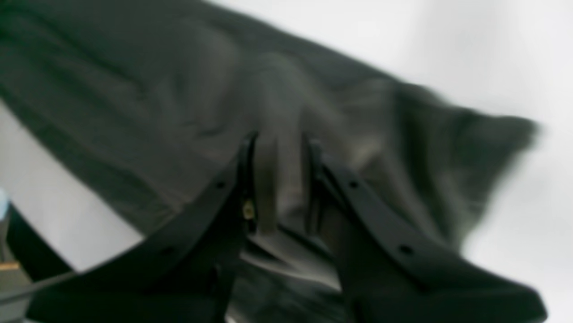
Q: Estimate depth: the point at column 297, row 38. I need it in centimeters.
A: 19.7 centimeters
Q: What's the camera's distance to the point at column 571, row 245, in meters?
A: 0.158 meters
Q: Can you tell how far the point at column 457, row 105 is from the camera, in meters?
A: 0.174 meters
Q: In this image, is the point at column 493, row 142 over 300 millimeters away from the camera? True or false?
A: False
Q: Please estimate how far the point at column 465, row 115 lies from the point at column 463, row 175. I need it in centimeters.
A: 4.3 centimeters
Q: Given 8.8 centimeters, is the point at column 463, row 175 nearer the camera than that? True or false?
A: False
